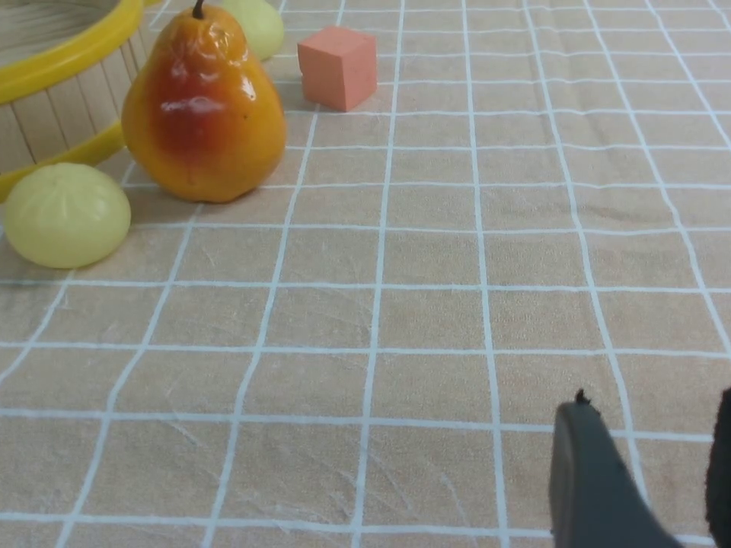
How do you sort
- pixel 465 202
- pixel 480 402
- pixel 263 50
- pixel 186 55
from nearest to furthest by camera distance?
1. pixel 480 402
2. pixel 186 55
3. pixel 465 202
4. pixel 263 50

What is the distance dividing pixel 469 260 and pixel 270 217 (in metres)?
0.10

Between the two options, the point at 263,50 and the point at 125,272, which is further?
the point at 263,50

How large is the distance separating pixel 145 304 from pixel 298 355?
0.254 ft

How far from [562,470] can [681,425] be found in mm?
180

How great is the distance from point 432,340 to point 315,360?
0.05 metres

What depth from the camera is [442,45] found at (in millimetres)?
487

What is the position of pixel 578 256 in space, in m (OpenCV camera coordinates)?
(0.099, -0.008, 0.321)

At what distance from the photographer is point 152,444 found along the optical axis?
0.832ft

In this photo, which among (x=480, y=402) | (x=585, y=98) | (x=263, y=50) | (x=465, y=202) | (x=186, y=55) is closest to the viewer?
(x=480, y=402)

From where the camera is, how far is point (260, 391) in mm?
269

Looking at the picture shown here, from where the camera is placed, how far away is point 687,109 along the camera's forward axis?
41.0 cm

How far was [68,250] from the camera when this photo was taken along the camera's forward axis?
31.8 centimetres

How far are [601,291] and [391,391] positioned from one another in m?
0.11

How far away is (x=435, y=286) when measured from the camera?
0.31 m

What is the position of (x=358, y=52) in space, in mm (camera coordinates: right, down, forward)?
(-4, -132, 413)

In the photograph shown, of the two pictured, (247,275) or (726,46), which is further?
(726,46)

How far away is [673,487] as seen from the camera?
231 mm

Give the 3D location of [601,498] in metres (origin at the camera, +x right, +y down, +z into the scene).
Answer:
(0.030, 0.028, 0.086)

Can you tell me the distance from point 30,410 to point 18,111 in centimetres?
16.9

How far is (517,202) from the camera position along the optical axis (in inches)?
13.83

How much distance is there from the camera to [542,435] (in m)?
0.25

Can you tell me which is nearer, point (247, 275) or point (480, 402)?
point (480, 402)
